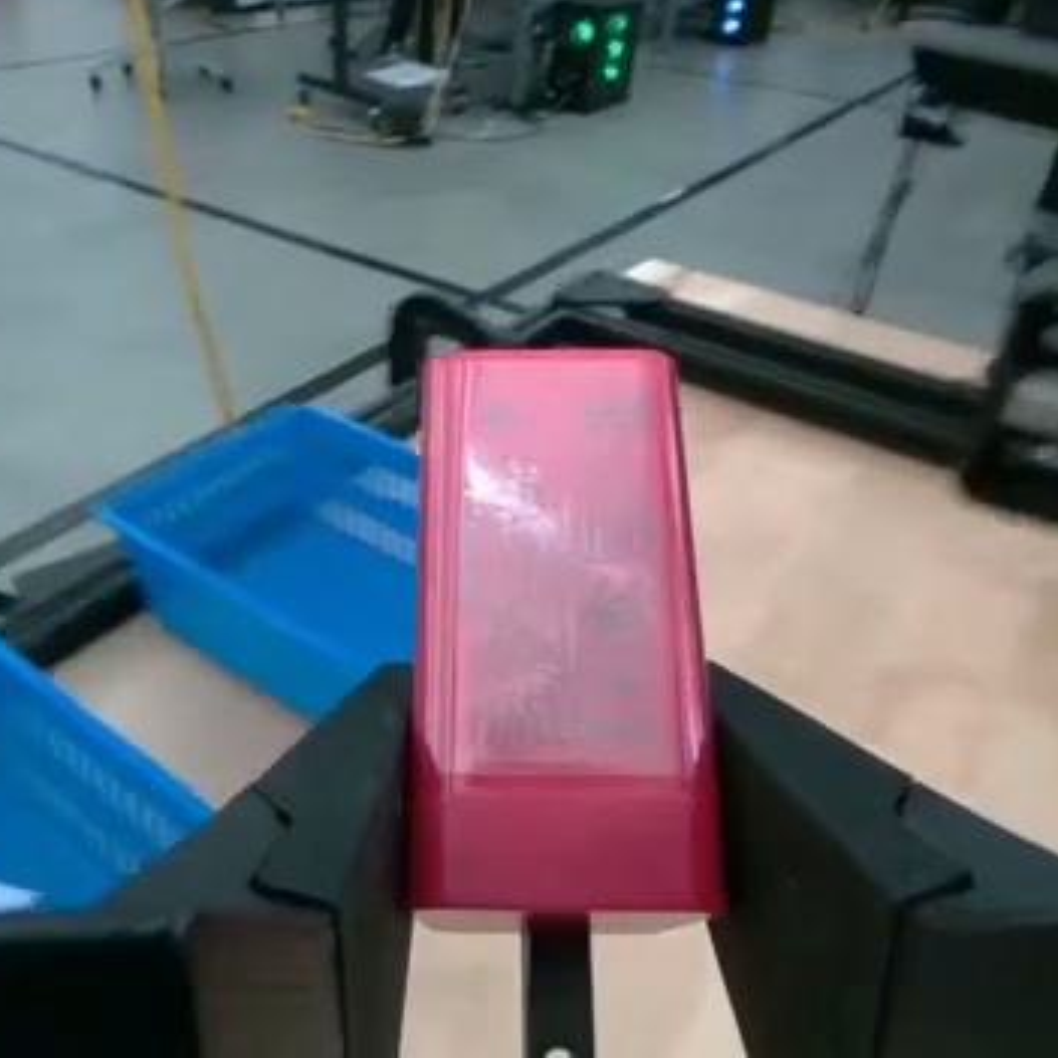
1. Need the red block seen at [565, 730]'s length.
Around 0.050 meters long.
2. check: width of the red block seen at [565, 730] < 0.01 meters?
No
